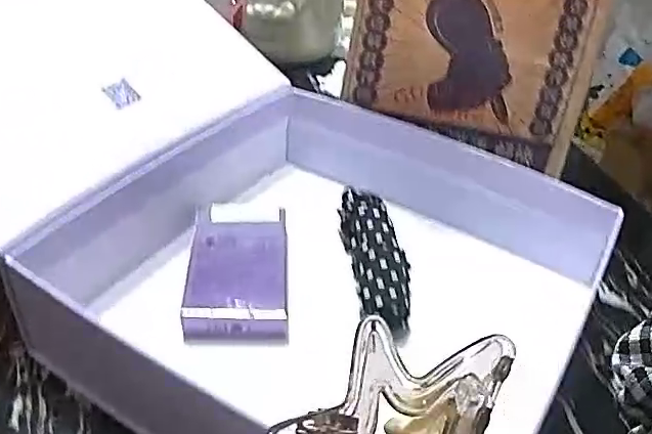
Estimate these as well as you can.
Question: Find the true width of the small purple packet. Use centimeters. Format: JSON
Answer: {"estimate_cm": 4.9}

